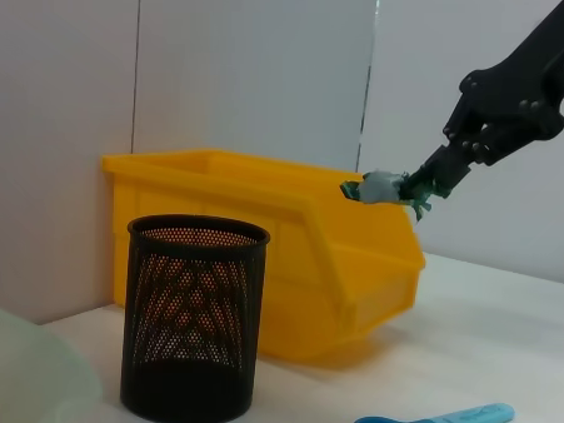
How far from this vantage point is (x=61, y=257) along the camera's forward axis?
1.854ft

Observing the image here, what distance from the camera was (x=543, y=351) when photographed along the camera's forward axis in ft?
2.023

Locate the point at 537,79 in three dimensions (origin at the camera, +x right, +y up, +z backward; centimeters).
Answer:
(15.9, 8.2, -48.4)

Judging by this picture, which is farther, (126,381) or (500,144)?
(500,144)

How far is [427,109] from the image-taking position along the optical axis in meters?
0.909

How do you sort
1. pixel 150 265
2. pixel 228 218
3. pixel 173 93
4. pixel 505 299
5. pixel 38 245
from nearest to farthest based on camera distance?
pixel 150 265 → pixel 228 218 → pixel 38 245 → pixel 173 93 → pixel 505 299

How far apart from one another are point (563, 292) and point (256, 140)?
1.171ft

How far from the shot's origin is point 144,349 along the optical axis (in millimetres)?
425

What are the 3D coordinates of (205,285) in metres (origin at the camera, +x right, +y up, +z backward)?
(-0.041, -0.040, -0.410)

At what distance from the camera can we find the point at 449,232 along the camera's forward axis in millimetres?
914

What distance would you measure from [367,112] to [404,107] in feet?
0.159

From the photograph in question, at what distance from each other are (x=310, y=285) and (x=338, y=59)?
0.433m

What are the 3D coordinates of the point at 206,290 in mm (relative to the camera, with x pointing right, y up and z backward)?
(-41, -43, -411)

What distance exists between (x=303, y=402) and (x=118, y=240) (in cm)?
21.0

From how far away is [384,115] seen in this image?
0.937 m

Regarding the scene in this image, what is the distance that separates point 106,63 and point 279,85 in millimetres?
244

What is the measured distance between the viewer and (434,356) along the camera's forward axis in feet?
1.894

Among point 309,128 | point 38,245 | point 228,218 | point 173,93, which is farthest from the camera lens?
point 309,128

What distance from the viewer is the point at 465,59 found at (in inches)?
34.70

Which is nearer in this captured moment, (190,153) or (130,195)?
(130,195)

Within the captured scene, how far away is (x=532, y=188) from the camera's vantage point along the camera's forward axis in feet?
2.830

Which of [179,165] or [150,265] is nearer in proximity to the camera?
[150,265]

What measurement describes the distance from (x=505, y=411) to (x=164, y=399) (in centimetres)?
21.1
